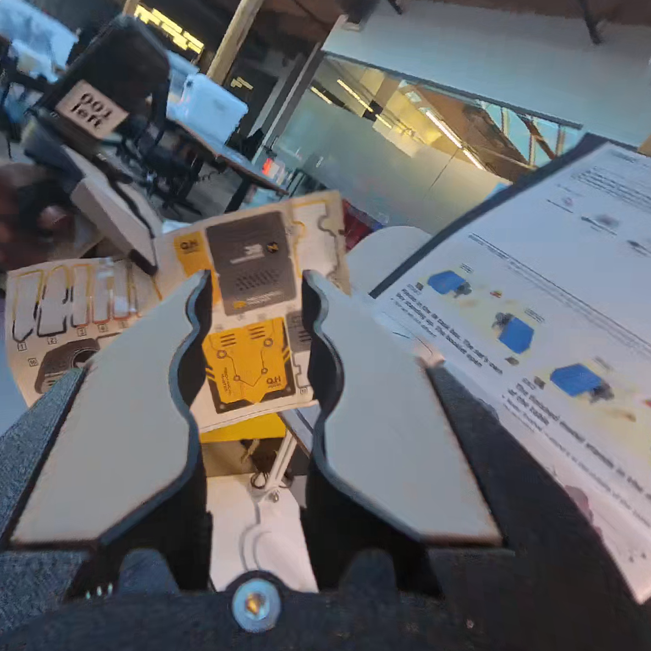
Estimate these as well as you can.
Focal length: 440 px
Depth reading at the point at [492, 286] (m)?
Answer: approximately 0.424 meters
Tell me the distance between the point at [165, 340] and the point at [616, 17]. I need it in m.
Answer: approximately 5.086 meters
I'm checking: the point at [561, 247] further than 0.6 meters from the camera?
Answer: no
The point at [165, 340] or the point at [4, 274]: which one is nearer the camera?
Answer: the point at [165, 340]
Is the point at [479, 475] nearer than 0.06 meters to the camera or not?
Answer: no
